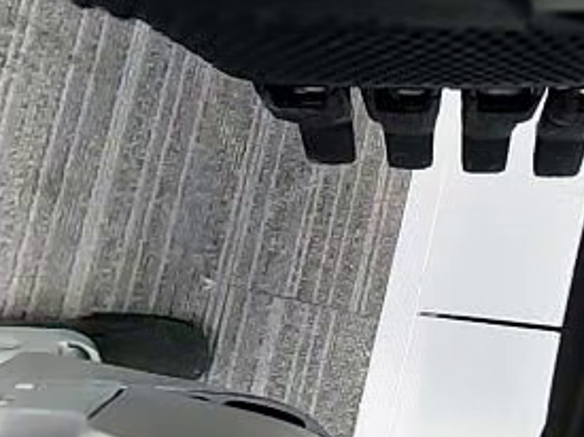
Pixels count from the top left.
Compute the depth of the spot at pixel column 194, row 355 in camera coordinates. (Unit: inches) 23.2 in
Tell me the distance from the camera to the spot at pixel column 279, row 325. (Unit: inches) 23.9 in
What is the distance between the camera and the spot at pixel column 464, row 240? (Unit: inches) 19.3 in
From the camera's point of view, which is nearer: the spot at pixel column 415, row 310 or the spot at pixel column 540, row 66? the spot at pixel column 540, row 66
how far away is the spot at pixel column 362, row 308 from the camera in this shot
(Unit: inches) 24.7 in
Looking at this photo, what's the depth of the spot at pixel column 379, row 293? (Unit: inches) 24.9 in
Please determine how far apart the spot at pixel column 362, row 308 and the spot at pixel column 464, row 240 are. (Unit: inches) 6.6 in
